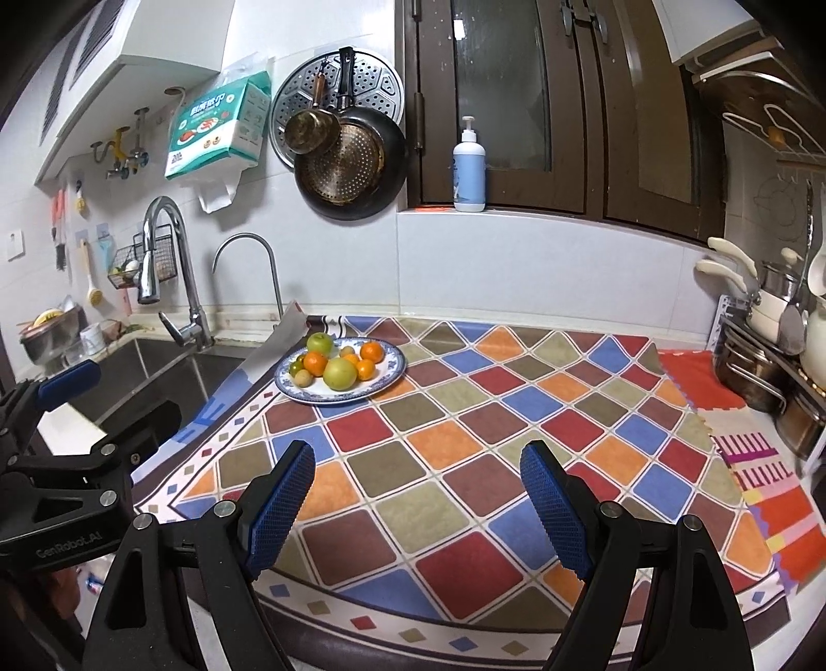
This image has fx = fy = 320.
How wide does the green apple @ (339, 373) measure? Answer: Maybe 1.8 in.
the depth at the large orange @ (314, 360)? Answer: Its depth is about 19.2 in.
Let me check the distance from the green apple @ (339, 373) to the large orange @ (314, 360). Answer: Roughly 2.8 in.
